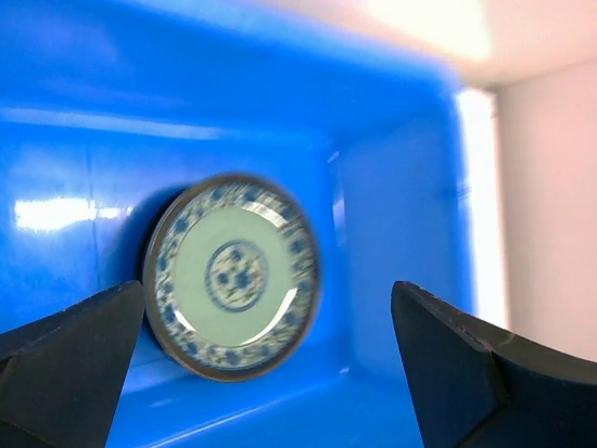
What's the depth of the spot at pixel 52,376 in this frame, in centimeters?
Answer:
8.7
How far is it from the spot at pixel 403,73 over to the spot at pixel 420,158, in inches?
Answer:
3.2
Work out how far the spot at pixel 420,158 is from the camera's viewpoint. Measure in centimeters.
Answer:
36.8
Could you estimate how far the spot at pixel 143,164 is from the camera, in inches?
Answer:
12.0
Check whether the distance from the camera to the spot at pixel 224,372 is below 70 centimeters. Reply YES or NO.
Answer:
YES
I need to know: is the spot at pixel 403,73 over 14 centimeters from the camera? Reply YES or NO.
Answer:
YES
